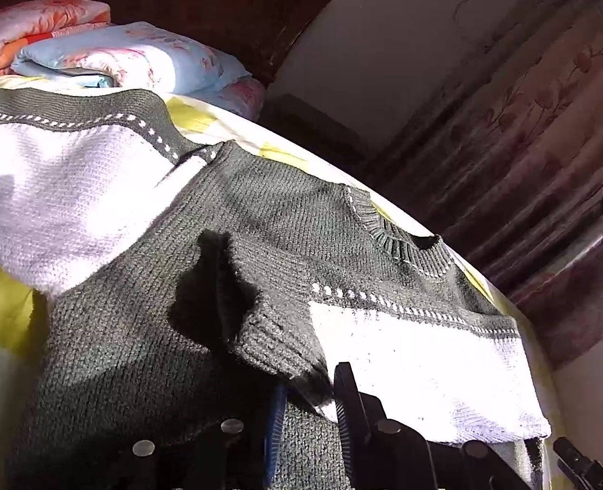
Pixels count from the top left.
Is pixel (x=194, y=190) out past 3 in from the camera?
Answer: yes
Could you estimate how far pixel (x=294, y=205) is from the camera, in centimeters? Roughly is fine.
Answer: 21 cm
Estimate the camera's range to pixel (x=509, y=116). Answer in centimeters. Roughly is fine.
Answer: 78 cm
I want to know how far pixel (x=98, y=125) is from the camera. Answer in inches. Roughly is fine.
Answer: 5 in
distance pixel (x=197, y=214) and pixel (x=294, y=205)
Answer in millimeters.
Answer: 79 mm
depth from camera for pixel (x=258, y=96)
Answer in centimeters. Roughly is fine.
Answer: 113 cm
